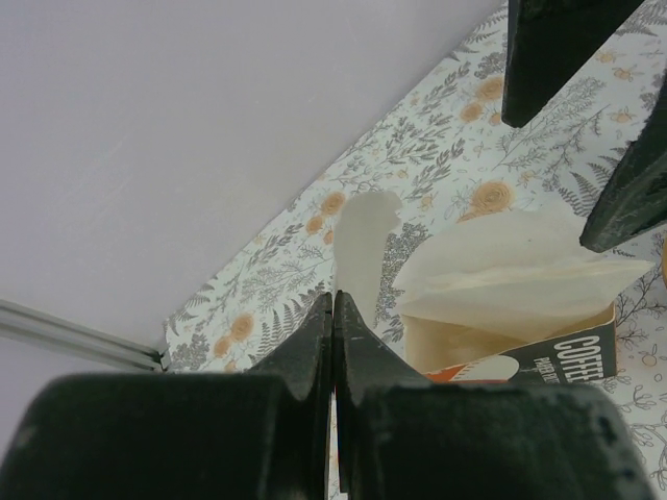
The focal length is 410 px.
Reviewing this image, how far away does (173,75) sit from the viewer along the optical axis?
18.17 inches

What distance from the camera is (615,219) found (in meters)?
0.15

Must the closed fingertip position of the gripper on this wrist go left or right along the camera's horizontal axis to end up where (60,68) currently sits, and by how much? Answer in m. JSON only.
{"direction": "left", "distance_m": 0.280}

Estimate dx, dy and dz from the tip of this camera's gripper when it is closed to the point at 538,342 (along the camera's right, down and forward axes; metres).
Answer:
(0.127, 0.038, 0.107)

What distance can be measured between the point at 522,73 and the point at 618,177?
8.1 centimetres

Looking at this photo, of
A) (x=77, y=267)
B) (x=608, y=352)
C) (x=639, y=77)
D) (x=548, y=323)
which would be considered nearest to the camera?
(x=548, y=323)

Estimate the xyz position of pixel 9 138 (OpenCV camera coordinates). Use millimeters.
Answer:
(-344, -118, 421)

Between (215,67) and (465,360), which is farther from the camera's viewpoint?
(215,67)

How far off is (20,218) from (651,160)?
1.902 feet

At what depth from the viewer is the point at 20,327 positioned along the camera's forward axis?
0.51 metres

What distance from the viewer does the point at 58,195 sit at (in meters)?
0.47

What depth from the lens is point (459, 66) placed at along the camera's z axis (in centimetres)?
58.6

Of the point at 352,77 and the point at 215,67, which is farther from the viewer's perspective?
the point at 352,77

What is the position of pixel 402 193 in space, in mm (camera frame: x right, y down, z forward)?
(82, -75, 531)

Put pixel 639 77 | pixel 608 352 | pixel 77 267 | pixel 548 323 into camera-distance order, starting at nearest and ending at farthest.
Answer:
pixel 548 323, pixel 608 352, pixel 639 77, pixel 77 267

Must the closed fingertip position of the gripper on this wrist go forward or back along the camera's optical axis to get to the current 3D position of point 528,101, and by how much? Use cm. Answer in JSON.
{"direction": "forward", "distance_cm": 5.5}

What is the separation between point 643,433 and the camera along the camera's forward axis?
0.30m

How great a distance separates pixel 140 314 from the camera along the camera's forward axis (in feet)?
2.06

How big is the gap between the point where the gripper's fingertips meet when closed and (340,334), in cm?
4.6

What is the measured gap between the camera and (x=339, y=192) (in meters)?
0.59

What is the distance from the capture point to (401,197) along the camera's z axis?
0.53 m

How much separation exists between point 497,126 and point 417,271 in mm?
313

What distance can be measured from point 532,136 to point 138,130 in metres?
0.46

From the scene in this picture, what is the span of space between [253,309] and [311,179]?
8.51 inches

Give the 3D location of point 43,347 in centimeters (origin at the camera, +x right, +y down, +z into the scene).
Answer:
(-39.4, 12.8, 53.6)

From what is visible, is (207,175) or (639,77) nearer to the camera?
(639,77)

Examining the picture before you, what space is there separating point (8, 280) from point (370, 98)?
53.5cm
